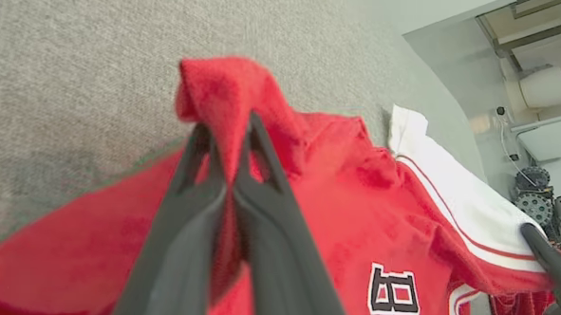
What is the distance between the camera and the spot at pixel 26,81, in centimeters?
About 12.3 cm

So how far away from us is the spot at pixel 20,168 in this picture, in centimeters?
About 11.8 cm

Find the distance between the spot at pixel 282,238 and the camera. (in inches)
About 2.9 in

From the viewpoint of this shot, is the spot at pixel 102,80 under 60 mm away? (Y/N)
N

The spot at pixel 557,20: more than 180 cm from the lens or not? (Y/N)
Y

